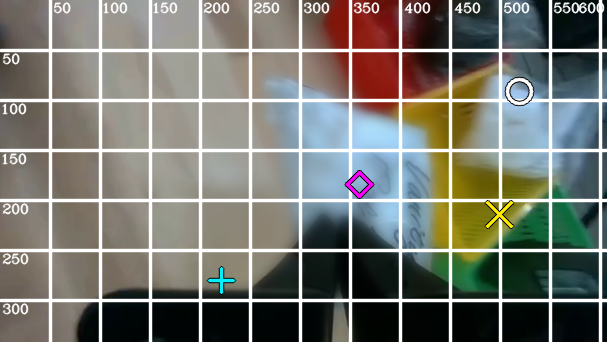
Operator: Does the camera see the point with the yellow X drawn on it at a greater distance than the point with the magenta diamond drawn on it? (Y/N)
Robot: Y
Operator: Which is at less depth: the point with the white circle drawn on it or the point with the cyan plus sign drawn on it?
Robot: The point with the cyan plus sign drawn on it
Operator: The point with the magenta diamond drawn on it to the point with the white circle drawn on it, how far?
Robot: Around 23.5 centimeters
